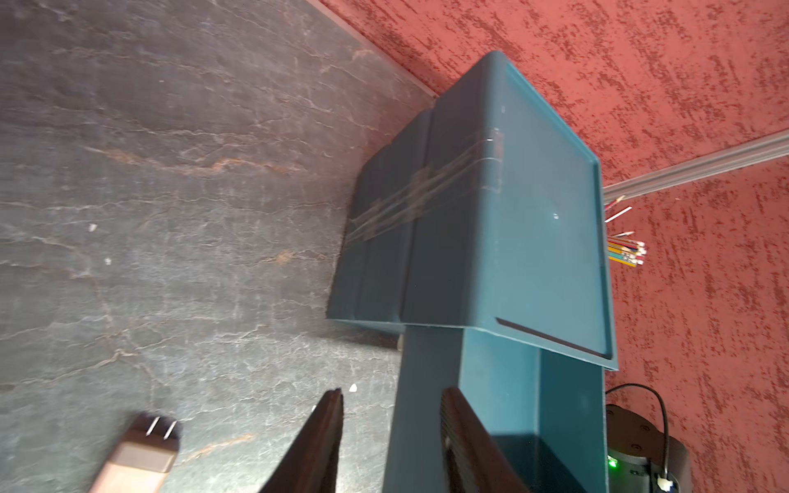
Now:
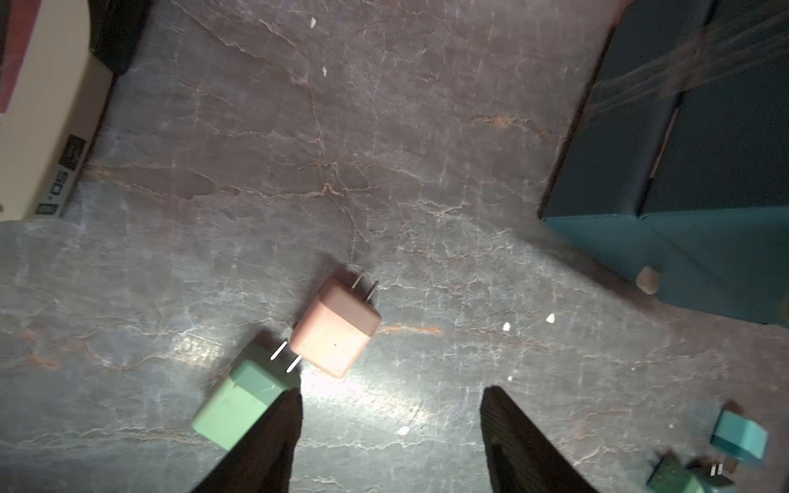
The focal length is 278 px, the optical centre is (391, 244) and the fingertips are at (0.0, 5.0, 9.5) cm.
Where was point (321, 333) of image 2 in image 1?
[109, 490]
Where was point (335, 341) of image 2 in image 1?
[128, 490]
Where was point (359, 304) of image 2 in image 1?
[150, 448]
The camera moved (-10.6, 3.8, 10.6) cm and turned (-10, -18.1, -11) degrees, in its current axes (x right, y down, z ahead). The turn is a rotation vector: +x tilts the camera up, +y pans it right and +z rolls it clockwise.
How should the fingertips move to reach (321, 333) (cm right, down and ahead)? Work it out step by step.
In image 1: (109, 490)
Lens distortion: small
With the camera's turn undone = (109, 490) rotated by (10, 18.1, 11) degrees = (240, 343)
Shift in x = 240 - 321 = -81 px
Pixels from centre = 240 - 391 = -151 px
Depth = (focal length × move right - pixels from centre × move ahead) / shift = (278 × (-10.6) - (-151) × 10.6) / (-81) = (-2946.8 - (-1600.6)) / (-81) = -1346.2 / (-81) = 16.6 cm
Right of the camera ≈ -4.2 cm
Down from the camera ≈ 5.0 cm
From the fingertips = (right, down, depth) - fingertips = (-4.2, 5.0, 16.6) - (0.0, 5.0, 9.5) = (-4.2, 0.0, 7.1) cm
Between the fingers? no
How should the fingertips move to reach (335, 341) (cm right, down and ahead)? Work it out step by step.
In image 1: (128, 490)
Lens distortion: small
With the camera's turn undone = (128, 490) rotated by (10, 18.1, 11) degrees = (251, 347)
Shift in x = 251 - 335 = -84 px
Pixels from centre = 251 - 391 = -140 px
Depth = (focal length × move right - pixels from centre × move ahead) / shift = (278 × (-10.6) - (-140) × 10.6) / (-84) = (-2946.8 - (-1484)) / (-84) = -1462.8 / (-84) = 17.4 cm
Right of the camera ≈ -3.5 cm
Down from the camera ≈ 5.7 cm
From the fingertips = (right, down, depth) - fingertips = (-3.5, 5.7, 17.4) - (0.0, 5.0, 9.5) = (-3.5, 0.7, 7.9) cm
Between the fingers? no
